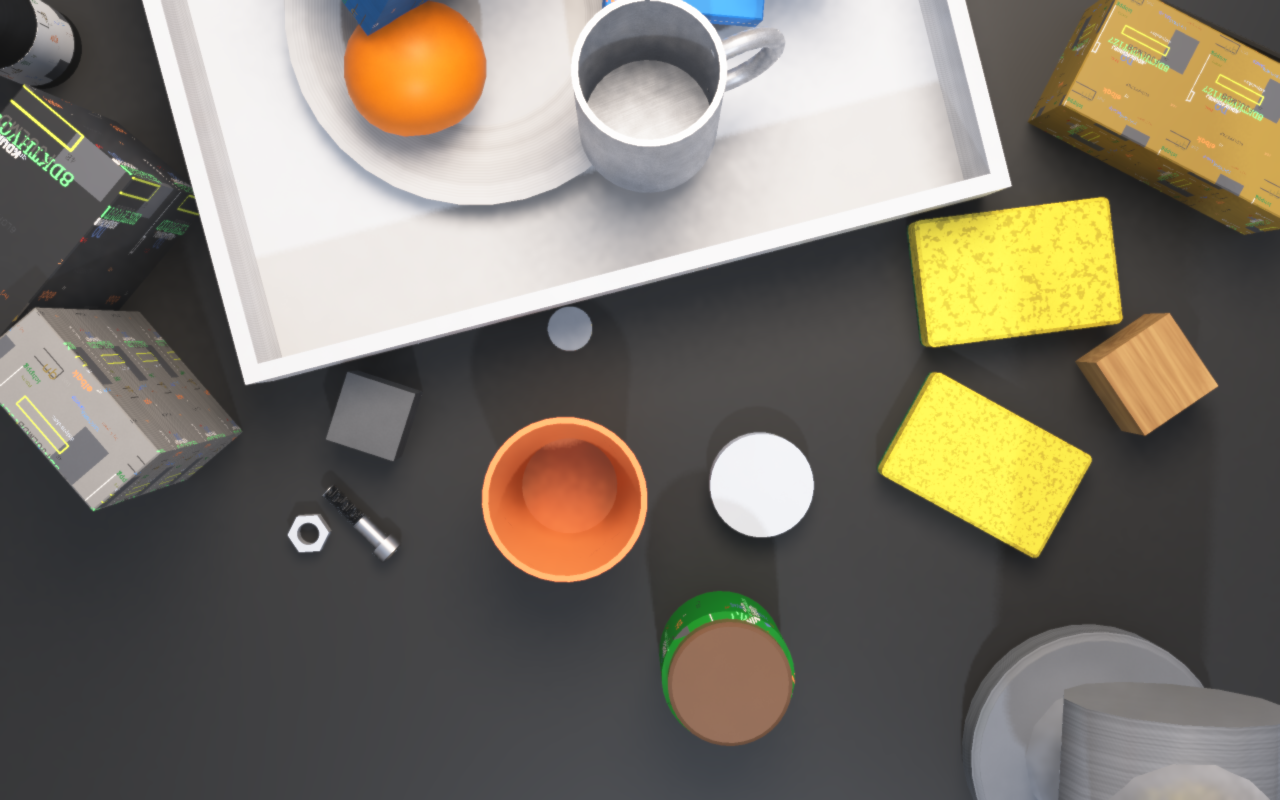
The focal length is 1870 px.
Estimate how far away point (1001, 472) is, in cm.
99.9
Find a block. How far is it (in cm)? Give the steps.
Pixel: (1146, 373)
Edges: (1103, 403), (1189, 344)
Size in the image = √((1189 - 1103)² + (403 - 344)²) = 104 px
True size ≈ 5.5 cm
Depth = focal length × true size / size in the image = 1870 × 5.5 / 104 = 98.9 cm
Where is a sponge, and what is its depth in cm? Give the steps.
Pixel: (1014, 272)
Edges: (913, 285), (1115, 259)
Size in the image = √((1115 - 913)² + (285 - 259)²) = 204 px
True size ≈ 10.7 cm
Depth = focal length × true size / size in the image = 1870 × 10.7 / 204 = 98.1 cm
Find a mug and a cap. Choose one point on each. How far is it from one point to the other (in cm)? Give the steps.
Mug: at (658, 89), depth ≈ 98.7 cm
Cap: at (761, 484), depth ≈ 100.3 cm
Offset in the image plane ≈ 21.7 cm
Depth offset = 100.3 - 98.7 = 1.6 cm
Distance = √(offset in the image plane² + depth offset²) = √(21.7² + 1.6²) = 21.8 cm
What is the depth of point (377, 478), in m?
1.021
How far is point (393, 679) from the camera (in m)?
1.026
